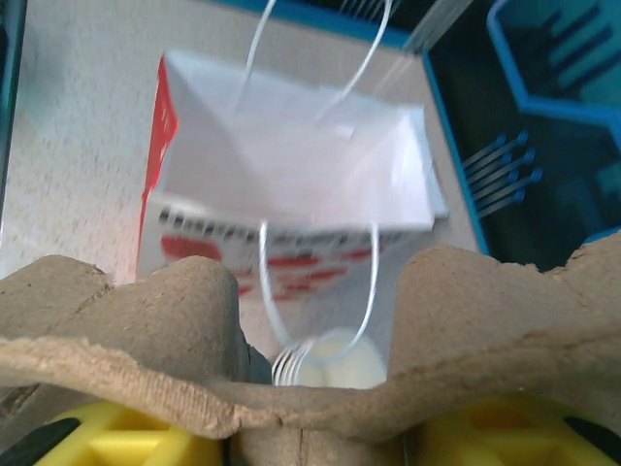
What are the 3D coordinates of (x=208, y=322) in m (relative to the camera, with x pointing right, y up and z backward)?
(-0.019, -0.016, -0.070)

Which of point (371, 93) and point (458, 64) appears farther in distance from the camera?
point (458, 64)

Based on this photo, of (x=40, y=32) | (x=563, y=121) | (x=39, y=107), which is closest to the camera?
(x=39, y=107)

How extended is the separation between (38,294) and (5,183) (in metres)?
0.467

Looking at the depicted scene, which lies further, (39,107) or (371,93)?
(371,93)

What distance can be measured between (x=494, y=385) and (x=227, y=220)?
19.8cm

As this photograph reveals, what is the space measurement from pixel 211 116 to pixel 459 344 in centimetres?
28.9

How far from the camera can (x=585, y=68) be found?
1.864 ft

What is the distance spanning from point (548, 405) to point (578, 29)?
719 millimetres

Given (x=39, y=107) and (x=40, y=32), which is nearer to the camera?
(x=39, y=107)

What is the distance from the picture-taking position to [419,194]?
1.029 ft

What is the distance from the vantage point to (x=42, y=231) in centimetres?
41.9

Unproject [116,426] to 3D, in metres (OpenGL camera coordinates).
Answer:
(-0.032, -0.031, -0.062)

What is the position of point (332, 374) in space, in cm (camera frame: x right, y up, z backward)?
(1.9, -13.0, -35.9)

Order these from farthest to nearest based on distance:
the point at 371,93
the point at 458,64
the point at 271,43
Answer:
1. the point at 458,64
2. the point at 371,93
3. the point at 271,43

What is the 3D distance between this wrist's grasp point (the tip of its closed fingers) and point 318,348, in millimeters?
242

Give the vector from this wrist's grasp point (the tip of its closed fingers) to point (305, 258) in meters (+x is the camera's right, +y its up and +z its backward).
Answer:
(-0.007, 0.016, -0.226)

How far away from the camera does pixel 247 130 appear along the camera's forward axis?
348mm

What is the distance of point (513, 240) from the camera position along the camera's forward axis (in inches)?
26.51

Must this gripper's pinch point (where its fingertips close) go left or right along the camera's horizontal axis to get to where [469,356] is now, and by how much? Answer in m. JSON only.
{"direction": "right", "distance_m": 0.021}

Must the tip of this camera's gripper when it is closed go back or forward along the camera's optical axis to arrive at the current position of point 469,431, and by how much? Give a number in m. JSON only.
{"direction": "back", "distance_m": 0.035}

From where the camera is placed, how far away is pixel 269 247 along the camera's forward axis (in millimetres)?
273

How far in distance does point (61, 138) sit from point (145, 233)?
0.307 metres

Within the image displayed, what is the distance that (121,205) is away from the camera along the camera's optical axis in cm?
46.4

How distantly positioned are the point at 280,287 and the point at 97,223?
23.1 centimetres

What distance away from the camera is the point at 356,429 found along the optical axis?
0.195 ft

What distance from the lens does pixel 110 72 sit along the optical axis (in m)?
0.519
